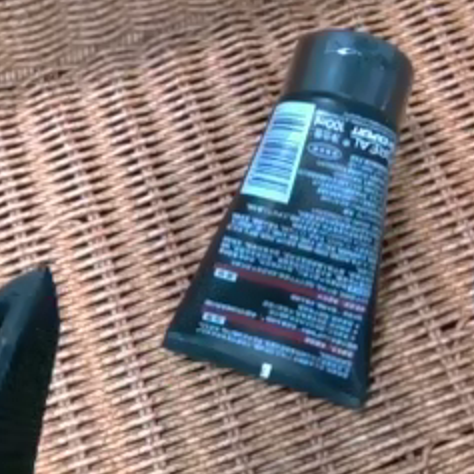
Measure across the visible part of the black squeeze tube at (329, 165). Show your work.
True size: about 13.2 cm
Opposite edges: (262, 377), (371, 36)
Size in the image = sqrt((371 - 262)^2 + (377 - 36)^2) = 358 px
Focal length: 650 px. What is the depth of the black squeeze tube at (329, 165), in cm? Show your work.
Distance from the camera = focal length * true size / size in the image = 650 * 13.2 / 358 = 24.0 cm
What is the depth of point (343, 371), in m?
0.232
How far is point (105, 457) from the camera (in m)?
0.244
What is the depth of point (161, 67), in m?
0.296
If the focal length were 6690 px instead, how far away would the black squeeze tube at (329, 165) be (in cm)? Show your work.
Distance from the camera = focal length * true size / size in the image = 6690 * 13.2 / 358 = 246.7 cm
